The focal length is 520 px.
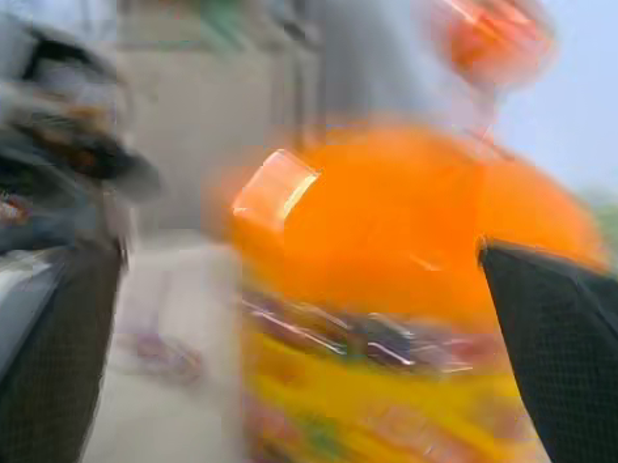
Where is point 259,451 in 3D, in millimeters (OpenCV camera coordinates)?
(-23, 101, 236)

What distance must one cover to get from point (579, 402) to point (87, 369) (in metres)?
0.073

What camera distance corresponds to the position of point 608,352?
68 millimetres

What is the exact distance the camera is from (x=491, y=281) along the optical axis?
10.4cm

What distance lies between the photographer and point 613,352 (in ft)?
0.220

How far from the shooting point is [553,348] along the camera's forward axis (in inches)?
3.15

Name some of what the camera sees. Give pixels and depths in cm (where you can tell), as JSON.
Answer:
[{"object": "jar", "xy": [389, 348], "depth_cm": 17.8}, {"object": "orange lollipop", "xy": [481, 33]}]

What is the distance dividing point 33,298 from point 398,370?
13.7 cm

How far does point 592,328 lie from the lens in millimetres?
71

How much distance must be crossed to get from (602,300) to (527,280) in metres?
0.016

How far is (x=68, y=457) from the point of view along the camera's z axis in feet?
0.236

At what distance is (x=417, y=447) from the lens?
192 mm

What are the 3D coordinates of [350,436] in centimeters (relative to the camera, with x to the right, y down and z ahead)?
(1.5, 7.7, 19.6)

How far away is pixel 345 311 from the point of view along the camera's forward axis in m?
0.179
